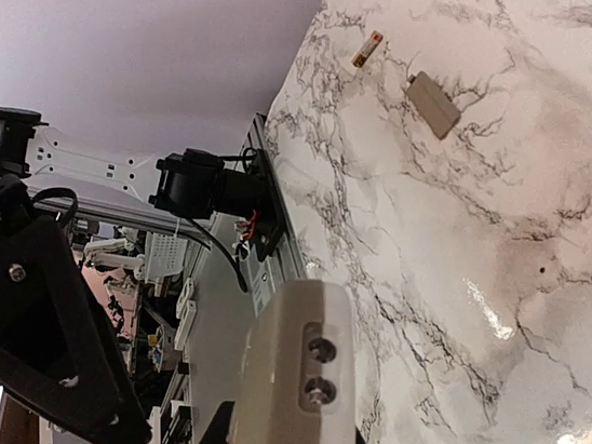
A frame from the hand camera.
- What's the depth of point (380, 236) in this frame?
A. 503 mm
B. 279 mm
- B.
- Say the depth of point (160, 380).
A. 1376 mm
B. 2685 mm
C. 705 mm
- B.
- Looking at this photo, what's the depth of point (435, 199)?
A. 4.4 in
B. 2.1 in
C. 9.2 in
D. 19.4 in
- C.
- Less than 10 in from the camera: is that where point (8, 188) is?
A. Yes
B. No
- A.
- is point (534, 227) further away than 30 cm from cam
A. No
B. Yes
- A.
